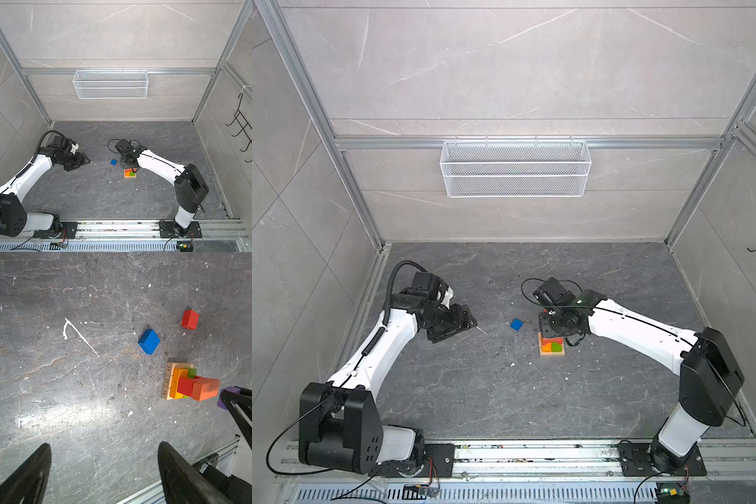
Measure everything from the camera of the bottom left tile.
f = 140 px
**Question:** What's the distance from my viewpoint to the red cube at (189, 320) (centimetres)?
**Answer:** around 28.3 centimetres

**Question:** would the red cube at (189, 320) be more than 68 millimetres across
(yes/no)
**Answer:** no

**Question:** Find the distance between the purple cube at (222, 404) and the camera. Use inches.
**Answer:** around 9.0 inches

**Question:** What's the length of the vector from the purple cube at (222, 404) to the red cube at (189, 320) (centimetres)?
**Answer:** around 15.7 centimetres

